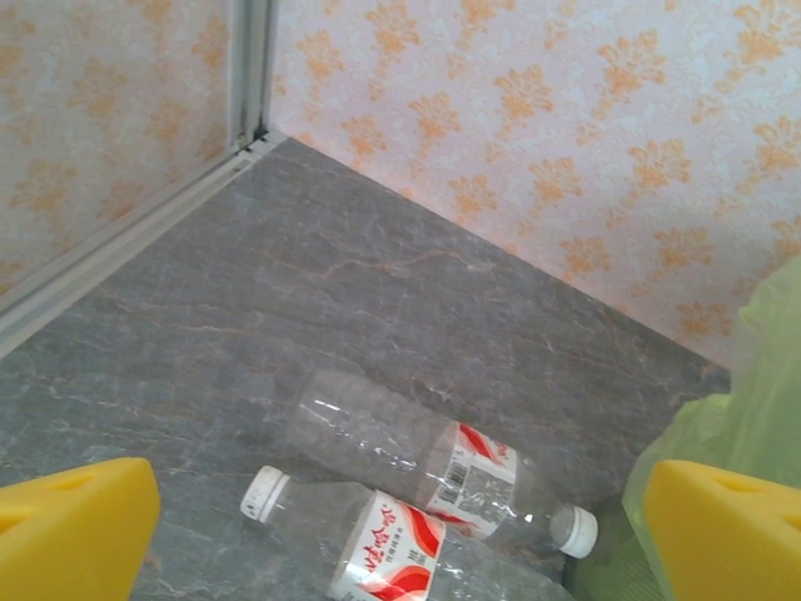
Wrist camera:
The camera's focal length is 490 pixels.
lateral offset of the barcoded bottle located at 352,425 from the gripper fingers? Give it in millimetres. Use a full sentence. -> Laterally, the barcoded bottle located at 352,425 lies away from the gripper tips by 32 millimetres to the left.
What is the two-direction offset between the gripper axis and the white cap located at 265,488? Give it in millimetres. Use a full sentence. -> To line the gripper up with the white cap located at 265,488 in its own frame, it should move 81 millimetres to the left and 160 millimetres down.
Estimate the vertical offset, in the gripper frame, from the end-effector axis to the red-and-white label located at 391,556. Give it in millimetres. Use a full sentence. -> For the arm to point straight at the red-and-white label located at 391,556, its up/down shift in the tool frame is 183 millimetres down.
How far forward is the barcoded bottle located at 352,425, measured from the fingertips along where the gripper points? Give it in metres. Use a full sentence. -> Looking down the gripper's axis, the fingertips are behind the barcoded bottle located at 352,425 by 0.188 metres.
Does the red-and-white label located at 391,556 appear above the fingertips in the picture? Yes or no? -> No.
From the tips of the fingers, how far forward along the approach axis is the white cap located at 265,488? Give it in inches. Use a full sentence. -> Along where the gripper points, the separation between its tips and the white cap located at 265,488 is 5.8 inches.
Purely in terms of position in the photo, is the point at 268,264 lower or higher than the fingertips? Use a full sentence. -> The point at 268,264 is higher in the photo.
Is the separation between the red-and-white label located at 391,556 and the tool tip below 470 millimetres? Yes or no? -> yes
